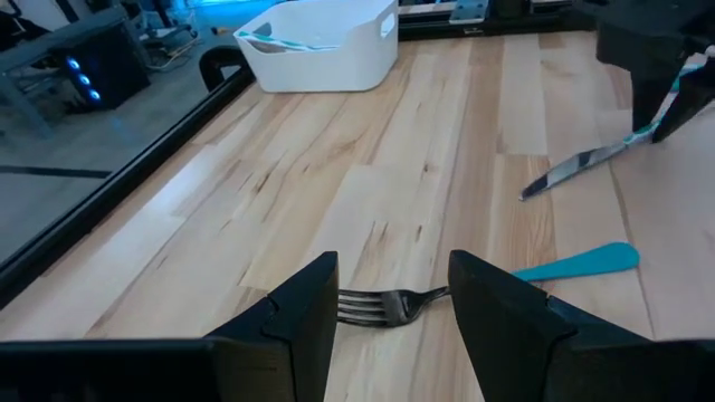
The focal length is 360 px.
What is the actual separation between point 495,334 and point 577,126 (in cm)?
33.0

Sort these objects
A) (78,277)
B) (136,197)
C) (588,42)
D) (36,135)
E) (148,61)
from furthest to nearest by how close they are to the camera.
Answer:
(148,61) → (36,135) → (588,42) → (136,197) → (78,277)

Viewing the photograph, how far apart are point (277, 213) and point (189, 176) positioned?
0.448ft

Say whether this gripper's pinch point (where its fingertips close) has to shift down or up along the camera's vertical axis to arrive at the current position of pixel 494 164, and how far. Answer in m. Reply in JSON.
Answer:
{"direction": "up", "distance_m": 0.054}

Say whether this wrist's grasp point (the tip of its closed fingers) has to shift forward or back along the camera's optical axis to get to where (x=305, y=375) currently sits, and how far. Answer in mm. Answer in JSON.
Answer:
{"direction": "back", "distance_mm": 42}

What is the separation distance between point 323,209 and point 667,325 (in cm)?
24.0

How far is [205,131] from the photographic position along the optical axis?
18.10 inches

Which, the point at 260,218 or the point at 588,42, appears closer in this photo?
the point at 260,218

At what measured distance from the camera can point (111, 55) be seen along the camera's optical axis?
9.150ft

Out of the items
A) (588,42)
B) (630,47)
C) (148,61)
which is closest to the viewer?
(630,47)

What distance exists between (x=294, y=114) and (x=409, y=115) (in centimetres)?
14.7

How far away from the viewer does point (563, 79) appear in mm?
405

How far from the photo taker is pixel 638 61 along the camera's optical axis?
216mm

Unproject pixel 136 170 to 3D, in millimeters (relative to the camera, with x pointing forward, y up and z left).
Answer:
(395, 38, 246)

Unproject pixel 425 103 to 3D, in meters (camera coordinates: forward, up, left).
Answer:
(0.419, 0.117, -0.074)

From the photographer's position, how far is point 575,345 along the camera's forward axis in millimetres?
55

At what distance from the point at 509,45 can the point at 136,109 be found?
9.967 ft

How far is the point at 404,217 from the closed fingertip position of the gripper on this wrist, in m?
0.183

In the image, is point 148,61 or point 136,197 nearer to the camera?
point 136,197

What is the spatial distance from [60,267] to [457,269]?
36.5cm

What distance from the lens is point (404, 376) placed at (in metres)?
0.199

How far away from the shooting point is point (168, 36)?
3.589 metres

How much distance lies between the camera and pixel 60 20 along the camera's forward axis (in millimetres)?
2916

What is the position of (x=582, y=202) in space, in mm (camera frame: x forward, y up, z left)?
(270, 1, -166)

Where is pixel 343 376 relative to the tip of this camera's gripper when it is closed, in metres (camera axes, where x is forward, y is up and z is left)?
(0.095, -0.079, 0.020)

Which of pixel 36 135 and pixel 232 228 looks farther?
pixel 36 135

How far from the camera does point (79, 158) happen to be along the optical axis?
2.351 m
